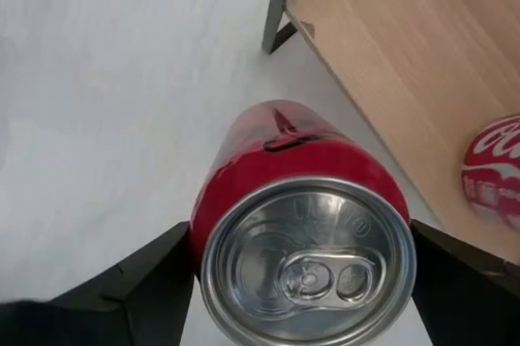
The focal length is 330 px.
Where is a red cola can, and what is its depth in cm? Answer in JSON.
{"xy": [302, 242], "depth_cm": 8.3}
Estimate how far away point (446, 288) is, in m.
0.083
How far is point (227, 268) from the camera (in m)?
0.083
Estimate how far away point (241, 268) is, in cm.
8.3
